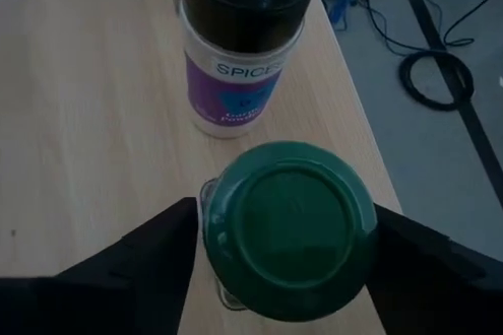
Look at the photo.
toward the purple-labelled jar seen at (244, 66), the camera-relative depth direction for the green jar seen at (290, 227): farther
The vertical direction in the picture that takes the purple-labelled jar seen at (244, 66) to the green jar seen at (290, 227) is down.
